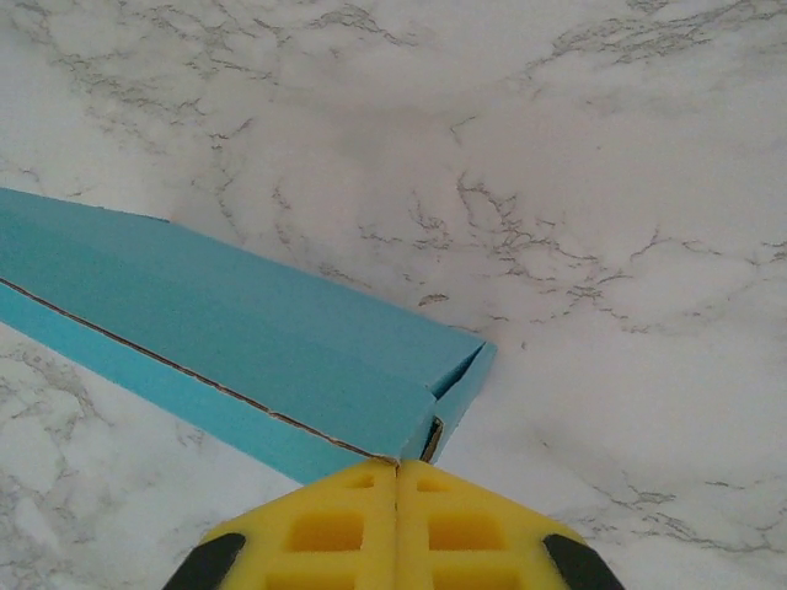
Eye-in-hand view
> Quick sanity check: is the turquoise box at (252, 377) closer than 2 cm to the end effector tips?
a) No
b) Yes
a) No
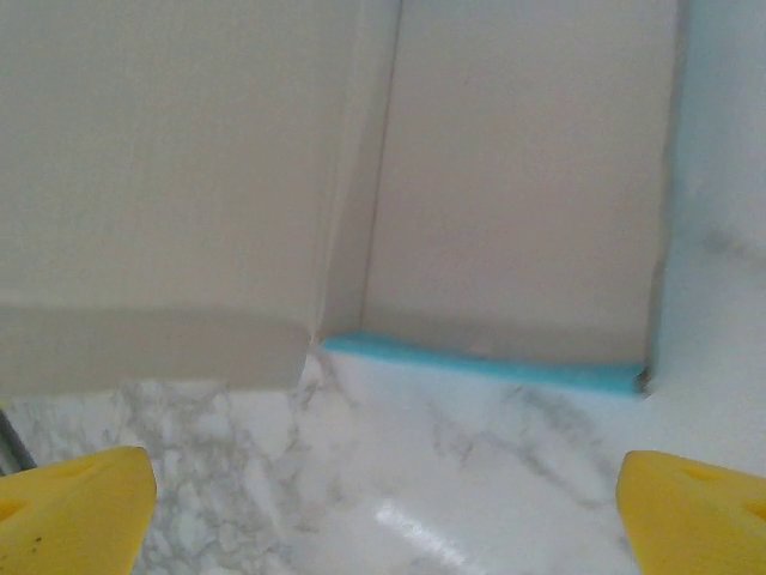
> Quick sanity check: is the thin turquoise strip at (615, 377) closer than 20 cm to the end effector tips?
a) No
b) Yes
b) Yes
